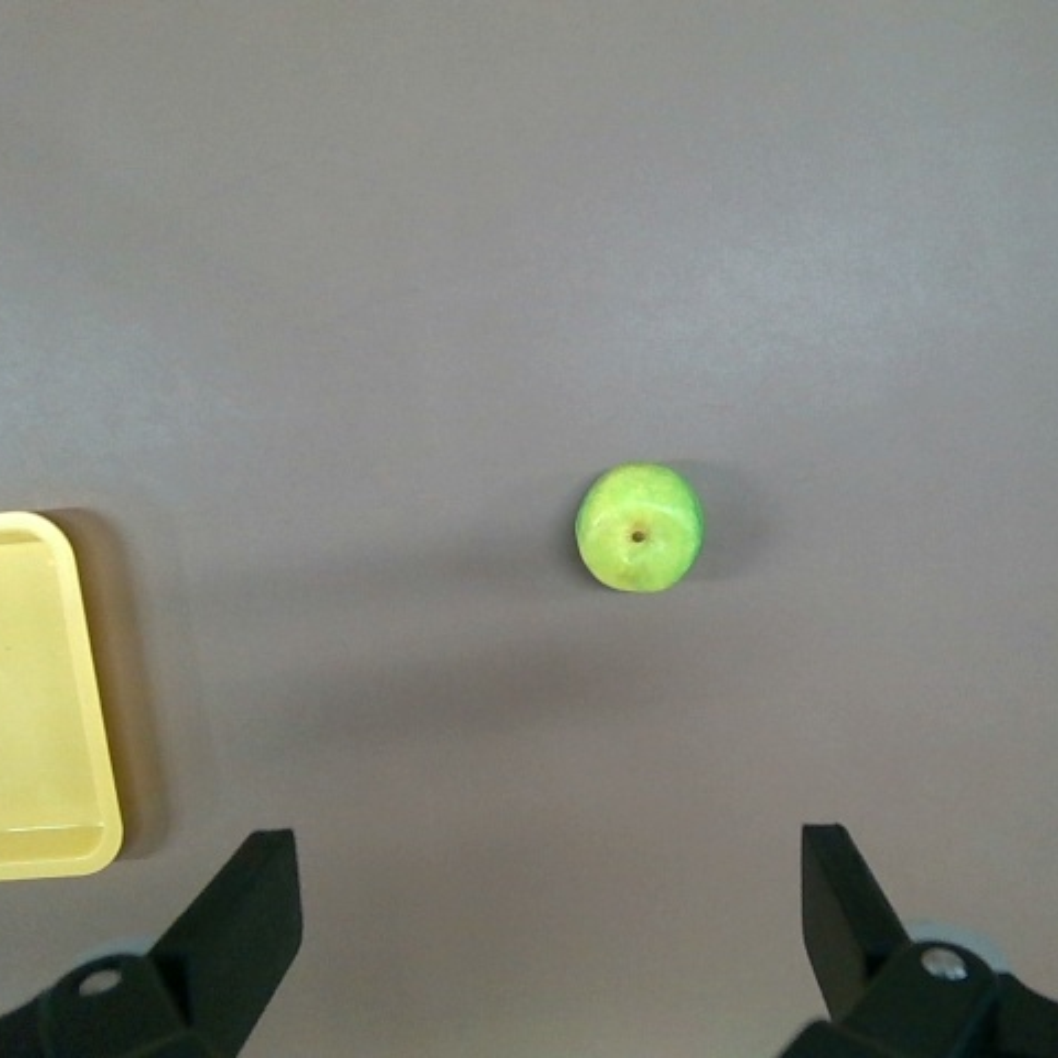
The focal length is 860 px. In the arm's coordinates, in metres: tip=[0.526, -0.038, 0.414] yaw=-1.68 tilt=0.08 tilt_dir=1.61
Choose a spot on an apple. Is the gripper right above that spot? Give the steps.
Apple: at (642, 525)
Spot straight below the gripper: (632, 556)
Gap right in the picture ≈ 0.007 m
Gap up in the picture ≈ 0.019 m
Picture right, in the arm's axes = (cos(yaw), sin(yaw)) = (cos(-1.68), sin(-1.68)) = (-0.109, -0.994)
Picture up, in the arm's axes = (-sin(yaw), cos(yaw)) = (0.994, -0.109)
Move = gap right × picture right + gap up × picture up = 0.007 × (-0.109, -0.994) + 0.019 × (0.994, -0.109) = (0.018, -0.009) m
Goal = tip + move = (0.526, -0.038) + (0.018, -0.009) = (0.544, -0.047) m
Length of the move = √(0.018² + (-0.009)²) = 0.02012 m
Lined up (within 0.02 m)? 0.02012 ≥ 0.02, so no
